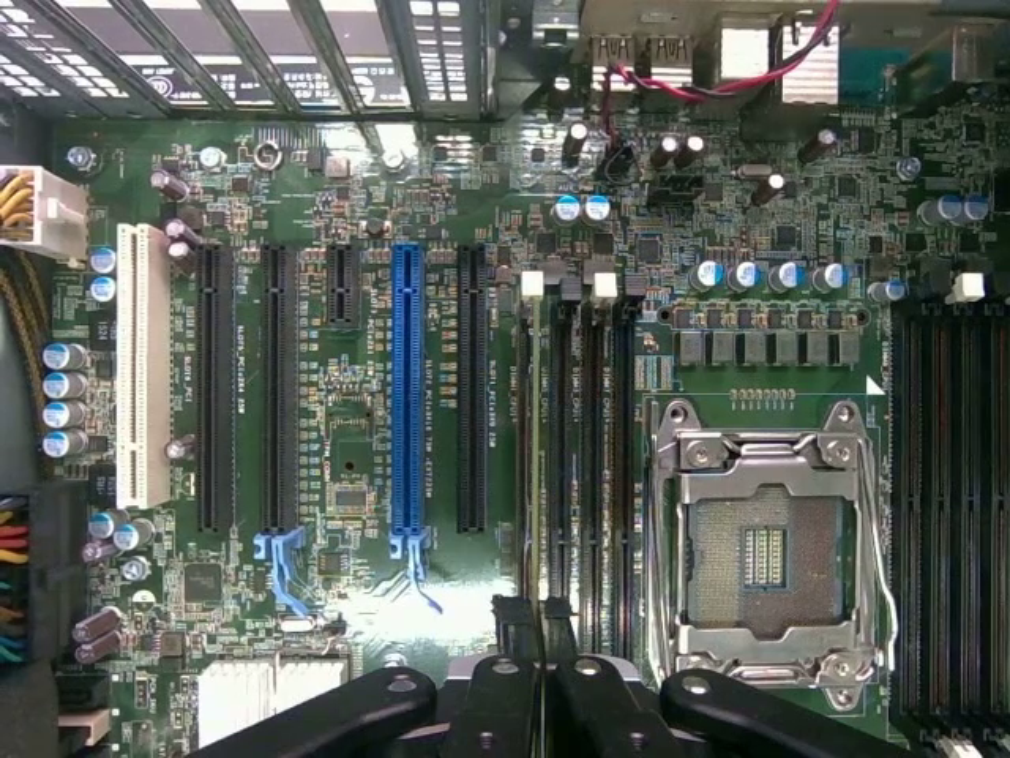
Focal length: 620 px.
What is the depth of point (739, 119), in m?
0.20
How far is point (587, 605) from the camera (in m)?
0.20
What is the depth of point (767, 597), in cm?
20.1
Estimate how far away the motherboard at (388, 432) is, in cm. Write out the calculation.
Actual span: about 26.8 cm
Opposite edges: (62, 439), (895, 422)
Span in pixels = sqrt((895 - 62)^2 + (439 - 422)^2) = 833 px
Distance from the camera = focal length * actual span / span in pixels = 620 * 26.8 / 833 = 19.9 cm
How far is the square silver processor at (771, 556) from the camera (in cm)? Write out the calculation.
Actual span: about 8.3 cm
Opposite edges: (770, 683), (773, 429)
Span in pixels = sqrt((773 - 770)^2 + (683 - 429)^2) = 254 px
Distance from the camera = focal length * actual span / span in pixels = 620 * 8.3 / 254 = 20.3 cm
